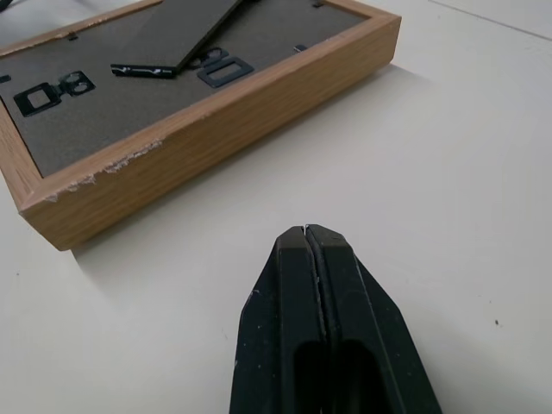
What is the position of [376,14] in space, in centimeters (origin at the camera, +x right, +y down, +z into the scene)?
(4.6, -8.4, 14.7)

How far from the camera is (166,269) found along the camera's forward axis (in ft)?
0.347

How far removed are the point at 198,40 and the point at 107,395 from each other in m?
0.127

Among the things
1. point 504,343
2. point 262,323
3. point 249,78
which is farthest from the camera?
point 249,78

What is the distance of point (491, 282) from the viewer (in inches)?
3.81

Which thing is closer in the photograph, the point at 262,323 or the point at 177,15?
the point at 262,323

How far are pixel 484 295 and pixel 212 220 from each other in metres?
0.085

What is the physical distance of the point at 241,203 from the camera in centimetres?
12.0

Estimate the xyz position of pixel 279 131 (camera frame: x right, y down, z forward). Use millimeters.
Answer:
(3, -31, 142)

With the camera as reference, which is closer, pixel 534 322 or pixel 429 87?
pixel 534 322

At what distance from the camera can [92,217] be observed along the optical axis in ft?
0.342

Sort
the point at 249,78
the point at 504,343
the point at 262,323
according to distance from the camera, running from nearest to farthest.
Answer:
1. the point at 262,323
2. the point at 504,343
3. the point at 249,78

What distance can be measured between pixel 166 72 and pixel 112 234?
63 mm

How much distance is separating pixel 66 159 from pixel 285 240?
7.3 centimetres

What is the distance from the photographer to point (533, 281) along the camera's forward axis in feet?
0.316

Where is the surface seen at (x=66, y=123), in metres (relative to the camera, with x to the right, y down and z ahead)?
(-0.071, -0.029, 0.116)

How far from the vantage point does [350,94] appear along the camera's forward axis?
0.511 feet

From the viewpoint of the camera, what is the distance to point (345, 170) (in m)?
0.127

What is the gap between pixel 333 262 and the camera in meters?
0.070

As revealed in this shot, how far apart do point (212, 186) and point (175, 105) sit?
0.102 feet

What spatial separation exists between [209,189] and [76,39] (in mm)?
110

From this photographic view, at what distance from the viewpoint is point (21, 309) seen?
0.328ft

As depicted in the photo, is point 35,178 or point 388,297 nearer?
point 388,297
